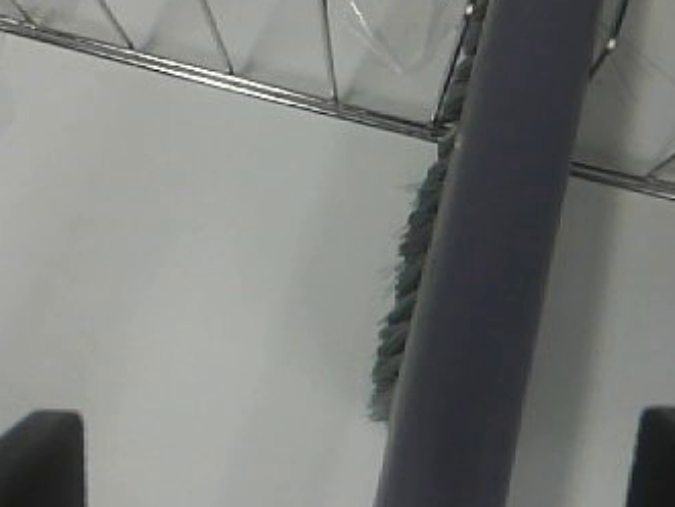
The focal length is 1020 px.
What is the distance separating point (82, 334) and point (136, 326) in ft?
0.06

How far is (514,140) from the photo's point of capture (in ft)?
0.80

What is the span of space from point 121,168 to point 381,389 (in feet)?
0.39

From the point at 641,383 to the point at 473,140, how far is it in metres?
0.13

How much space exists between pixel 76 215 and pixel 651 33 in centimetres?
20.8

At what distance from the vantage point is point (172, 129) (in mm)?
356

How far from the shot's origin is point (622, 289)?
1.128ft

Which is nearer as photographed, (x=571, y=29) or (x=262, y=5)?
(x=571, y=29)

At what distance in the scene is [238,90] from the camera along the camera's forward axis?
14.05 inches

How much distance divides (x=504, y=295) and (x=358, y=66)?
14.7 centimetres

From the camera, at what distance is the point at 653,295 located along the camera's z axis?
13.52 inches

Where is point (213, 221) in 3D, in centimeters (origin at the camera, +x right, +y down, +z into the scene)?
(-4.3, -1.1, 35.3)

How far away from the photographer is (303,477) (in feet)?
1.13

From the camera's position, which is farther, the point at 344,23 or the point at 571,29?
the point at 344,23

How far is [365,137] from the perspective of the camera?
0.35m

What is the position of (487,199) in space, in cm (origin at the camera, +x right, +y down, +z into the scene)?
(3.6, -1.3, 24.1)

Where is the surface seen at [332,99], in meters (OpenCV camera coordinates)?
(-0.002, -0.053, 0.348)

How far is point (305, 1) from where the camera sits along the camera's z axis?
0.36 metres

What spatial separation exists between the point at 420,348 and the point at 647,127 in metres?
0.15

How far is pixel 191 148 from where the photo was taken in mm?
355

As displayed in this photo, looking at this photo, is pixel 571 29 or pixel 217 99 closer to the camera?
pixel 571 29
